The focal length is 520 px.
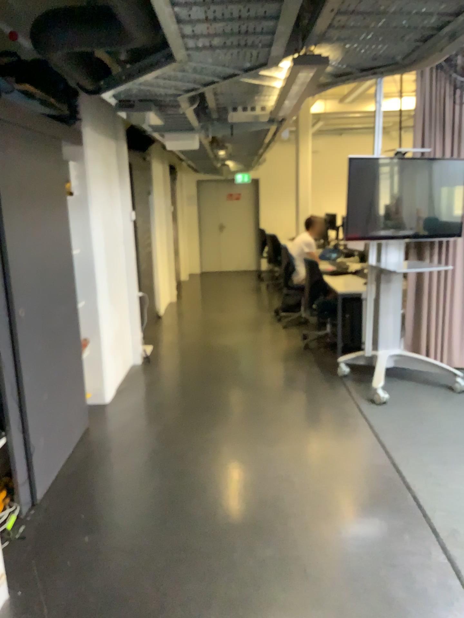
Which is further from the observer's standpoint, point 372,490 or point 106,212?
point 106,212

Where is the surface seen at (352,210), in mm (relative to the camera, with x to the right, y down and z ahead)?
(944, -715, 4023)

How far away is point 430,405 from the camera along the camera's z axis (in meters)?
3.88

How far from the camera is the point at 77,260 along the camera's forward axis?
3713 mm

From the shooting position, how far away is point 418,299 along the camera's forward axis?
4711mm

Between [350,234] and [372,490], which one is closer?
[372,490]

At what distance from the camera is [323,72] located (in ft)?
7.72

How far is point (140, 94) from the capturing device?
2514mm

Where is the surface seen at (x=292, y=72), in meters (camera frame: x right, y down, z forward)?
(0.27, -1.02, 2.31)

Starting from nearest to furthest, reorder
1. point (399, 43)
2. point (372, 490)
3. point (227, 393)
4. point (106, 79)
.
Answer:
point (399, 43) → point (106, 79) → point (372, 490) → point (227, 393)

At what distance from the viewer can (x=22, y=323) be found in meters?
2.65

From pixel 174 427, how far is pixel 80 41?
99.5 inches

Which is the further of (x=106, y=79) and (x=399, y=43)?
(x=106, y=79)

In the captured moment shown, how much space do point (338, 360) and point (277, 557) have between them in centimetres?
262

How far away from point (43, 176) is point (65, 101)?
0.53 metres

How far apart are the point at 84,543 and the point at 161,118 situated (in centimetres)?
249

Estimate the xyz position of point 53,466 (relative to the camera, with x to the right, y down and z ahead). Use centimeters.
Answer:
(-103, 95, 302)

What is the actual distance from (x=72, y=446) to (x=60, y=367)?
1.85 ft

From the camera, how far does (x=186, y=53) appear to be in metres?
1.92

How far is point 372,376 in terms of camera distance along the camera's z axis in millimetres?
4305

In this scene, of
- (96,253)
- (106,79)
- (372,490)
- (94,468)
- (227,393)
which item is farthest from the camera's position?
(227,393)

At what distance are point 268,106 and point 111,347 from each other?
2384 millimetres

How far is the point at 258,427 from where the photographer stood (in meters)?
3.63
